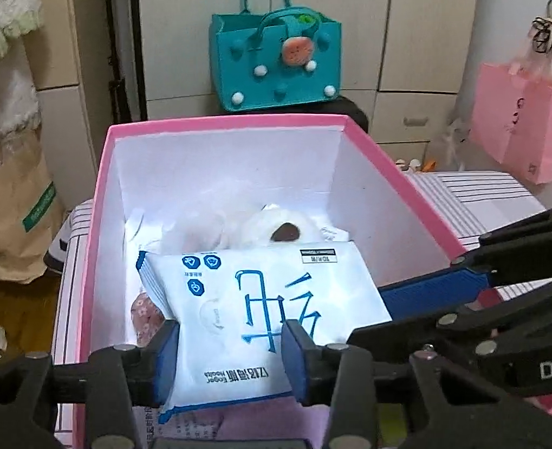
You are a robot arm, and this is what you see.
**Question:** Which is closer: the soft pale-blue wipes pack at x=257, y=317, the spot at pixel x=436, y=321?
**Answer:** The nearer one is the spot at pixel x=436, y=321.

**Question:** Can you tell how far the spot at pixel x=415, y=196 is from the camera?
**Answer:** That's 26 cm.

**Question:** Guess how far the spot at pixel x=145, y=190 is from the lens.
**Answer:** 34 cm or so.

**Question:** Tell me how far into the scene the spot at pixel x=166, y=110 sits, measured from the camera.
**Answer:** It's 103 cm away.

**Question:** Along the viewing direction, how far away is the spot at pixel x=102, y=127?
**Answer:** The depth is 119 cm.

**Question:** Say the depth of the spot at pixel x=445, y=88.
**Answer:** The spot at pixel x=445, y=88 sits about 125 cm away.

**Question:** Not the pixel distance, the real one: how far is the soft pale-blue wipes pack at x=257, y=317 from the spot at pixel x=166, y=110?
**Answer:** I'd say 97 cm.

